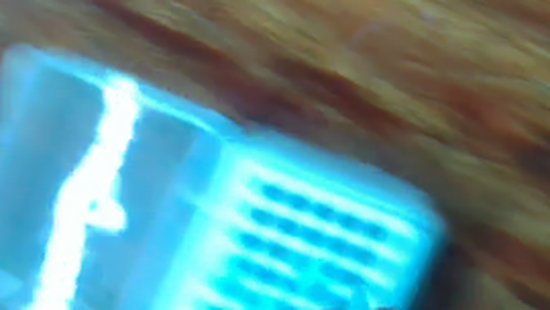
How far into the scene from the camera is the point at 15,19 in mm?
414

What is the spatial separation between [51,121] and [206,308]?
0.12 metres

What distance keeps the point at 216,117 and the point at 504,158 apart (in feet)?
0.42

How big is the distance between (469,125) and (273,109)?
8.7 cm

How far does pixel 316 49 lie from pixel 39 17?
12.2 cm

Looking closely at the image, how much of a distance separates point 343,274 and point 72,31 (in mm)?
161

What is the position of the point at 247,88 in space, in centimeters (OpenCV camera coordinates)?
(-1.2, -2.9, 40.8)

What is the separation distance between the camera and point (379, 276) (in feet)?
1.18

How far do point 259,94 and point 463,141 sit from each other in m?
0.09

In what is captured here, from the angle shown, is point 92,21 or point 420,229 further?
point 92,21

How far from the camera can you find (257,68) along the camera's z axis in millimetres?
406

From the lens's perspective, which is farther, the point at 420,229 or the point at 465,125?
the point at 465,125

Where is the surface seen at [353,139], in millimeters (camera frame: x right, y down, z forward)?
(35, -7, 406)

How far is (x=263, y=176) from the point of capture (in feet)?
1.18

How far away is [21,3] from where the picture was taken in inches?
16.23

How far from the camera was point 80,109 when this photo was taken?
417mm

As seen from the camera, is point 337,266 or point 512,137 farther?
point 512,137

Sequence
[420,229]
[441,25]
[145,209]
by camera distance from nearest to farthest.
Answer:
[420,229] < [441,25] < [145,209]

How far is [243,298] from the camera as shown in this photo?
0.37m

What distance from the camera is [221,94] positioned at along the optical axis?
41.0 cm

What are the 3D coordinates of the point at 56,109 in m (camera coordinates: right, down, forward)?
(-0.096, -0.021, 0.418)

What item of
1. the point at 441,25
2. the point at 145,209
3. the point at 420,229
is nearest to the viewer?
the point at 420,229

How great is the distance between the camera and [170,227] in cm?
42.2
